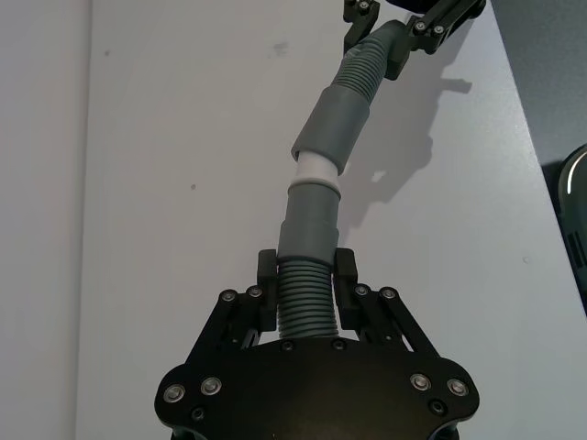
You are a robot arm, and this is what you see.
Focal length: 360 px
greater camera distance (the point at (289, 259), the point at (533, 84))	The point at (533, 84)
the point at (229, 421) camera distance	9 centimeters
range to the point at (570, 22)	96 centimeters
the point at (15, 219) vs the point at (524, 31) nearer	The point at (15, 219)
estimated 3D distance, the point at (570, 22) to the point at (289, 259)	122 centimeters
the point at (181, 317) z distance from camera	31 centimeters
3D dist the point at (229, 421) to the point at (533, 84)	114 centimeters
